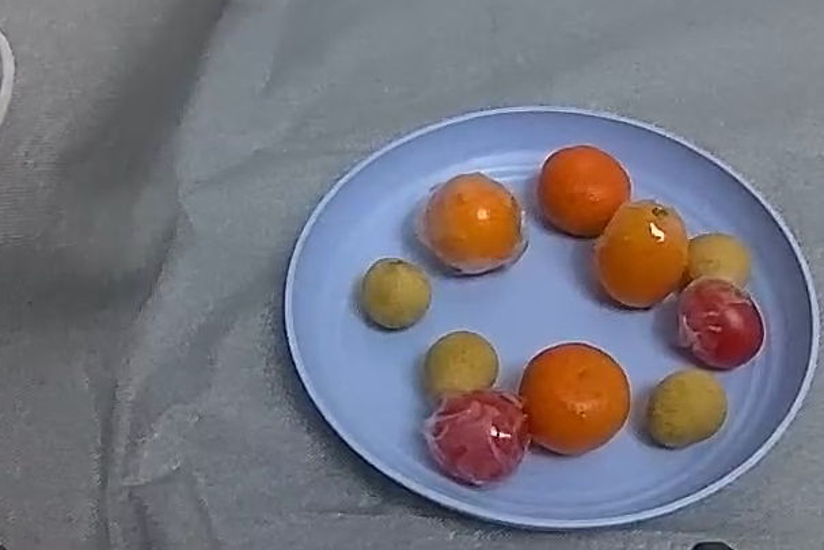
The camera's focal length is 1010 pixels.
Prompt: Imagine wiping the image blank with a sideways stroke beginning at the right border. Does the red tomato at [717, 322] vanish ahead of the centre point?
Response: yes

Prompt: To drop the yellow-green round fruit at [687, 408] out of the shot soonest, which way should the camera pan, right or left?
Response: left

Prompt: If a horizontal line sweeps up the photo from its bottom edge, which would it touch first, the red tomato at [717, 322] or the yellow-green round fruit at [687, 408]?
Response: the yellow-green round fruit

Prompt: Sorting the red tomato at [717, 322] and the yellow-green round fruit at [687, 408] by pixel row counted from the top, smallest first, which ends up first in the list: the yellow-green round fruit at [687, 408] or the red tomato at [717, 322]?
Response: the red tomato

